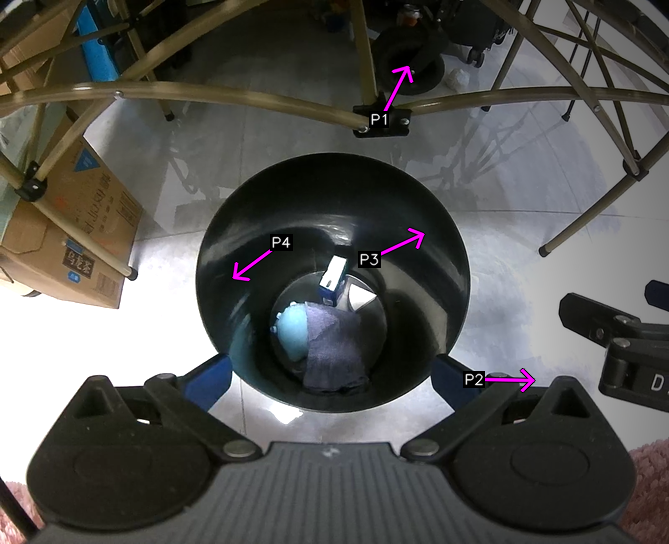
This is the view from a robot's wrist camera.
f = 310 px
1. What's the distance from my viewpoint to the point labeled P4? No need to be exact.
Approx. 0.29 metres.
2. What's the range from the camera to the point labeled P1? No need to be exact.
Approx. 0.59 metres.
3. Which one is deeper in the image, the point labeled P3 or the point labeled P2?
The point labeled P2.
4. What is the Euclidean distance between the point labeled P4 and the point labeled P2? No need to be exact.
Approx. 0.54 metres.
